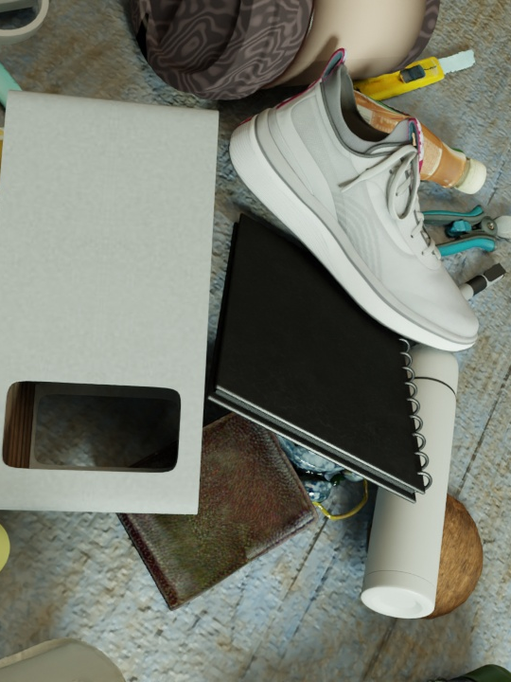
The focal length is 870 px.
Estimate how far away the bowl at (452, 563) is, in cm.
69.3
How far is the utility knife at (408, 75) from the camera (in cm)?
87.9
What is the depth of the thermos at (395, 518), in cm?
67.7
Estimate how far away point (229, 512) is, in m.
0.579
